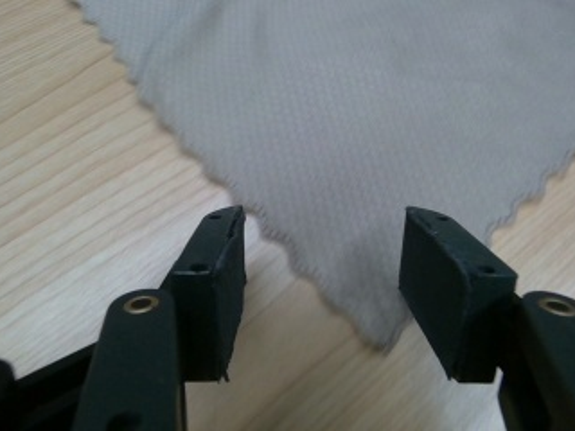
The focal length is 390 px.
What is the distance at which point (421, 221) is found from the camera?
8.7cm

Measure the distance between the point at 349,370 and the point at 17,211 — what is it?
111mm

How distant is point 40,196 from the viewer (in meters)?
0.12

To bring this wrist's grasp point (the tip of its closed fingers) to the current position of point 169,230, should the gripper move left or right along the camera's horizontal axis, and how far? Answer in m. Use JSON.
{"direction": "left", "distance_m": 0.045}

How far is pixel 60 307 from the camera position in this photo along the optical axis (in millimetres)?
109

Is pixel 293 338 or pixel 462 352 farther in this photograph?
pixel 293 338

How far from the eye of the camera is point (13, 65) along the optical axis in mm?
149

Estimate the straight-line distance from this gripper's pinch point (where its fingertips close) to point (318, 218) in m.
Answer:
0.01

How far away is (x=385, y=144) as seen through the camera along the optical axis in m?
0.13

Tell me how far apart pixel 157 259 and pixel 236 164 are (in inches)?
1.56

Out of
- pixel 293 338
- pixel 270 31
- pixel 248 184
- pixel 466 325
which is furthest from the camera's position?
pixel 270 31

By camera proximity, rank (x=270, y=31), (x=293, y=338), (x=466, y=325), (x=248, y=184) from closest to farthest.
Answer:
1. (x=466, y=325)
2. (x=293, y=338)
3. (x=248, y=184)
4. (x=270, y=31)

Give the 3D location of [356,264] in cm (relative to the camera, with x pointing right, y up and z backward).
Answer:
(2.0, -1.4, -11.4)

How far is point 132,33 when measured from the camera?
0.16 m

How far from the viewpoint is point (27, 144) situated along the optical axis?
0.13 meters

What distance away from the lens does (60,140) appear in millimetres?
133

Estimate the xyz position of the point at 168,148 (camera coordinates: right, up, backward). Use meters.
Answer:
(-0.041, 0.023, -0.132)

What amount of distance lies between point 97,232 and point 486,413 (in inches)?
4.67

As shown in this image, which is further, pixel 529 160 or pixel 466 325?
pixel 529 160

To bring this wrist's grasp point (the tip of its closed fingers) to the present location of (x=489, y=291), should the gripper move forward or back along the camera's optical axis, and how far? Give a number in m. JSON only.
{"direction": "back", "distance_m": 0.047}

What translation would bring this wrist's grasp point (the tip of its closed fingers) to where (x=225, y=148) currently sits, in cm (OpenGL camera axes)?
(-3.0, 3.0, -1.9)

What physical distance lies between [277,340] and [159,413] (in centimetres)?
6.3

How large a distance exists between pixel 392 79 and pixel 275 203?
6.8cm

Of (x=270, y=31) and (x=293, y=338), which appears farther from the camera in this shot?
(x=270, y=31)

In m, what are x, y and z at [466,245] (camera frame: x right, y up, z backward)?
(0.035, -0.006, -0.076)

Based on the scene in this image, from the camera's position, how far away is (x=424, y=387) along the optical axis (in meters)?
0.10

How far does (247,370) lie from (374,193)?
65 millimetres
